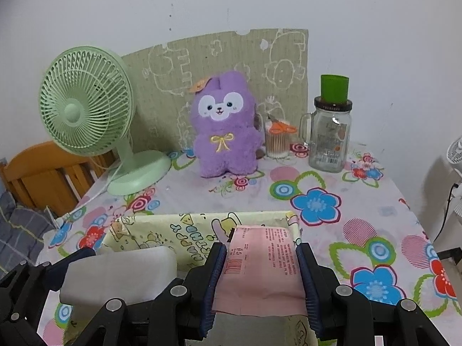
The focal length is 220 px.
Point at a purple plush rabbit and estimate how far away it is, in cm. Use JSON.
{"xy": [227, 141], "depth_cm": 39.6}
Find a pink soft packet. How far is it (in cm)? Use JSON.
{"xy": [261, 279], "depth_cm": 9.3}
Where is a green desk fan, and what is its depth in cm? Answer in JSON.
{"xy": [86, 93], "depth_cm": 23.9}
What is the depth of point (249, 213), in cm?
20.3
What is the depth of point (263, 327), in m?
0.188
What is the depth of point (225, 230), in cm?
20.9
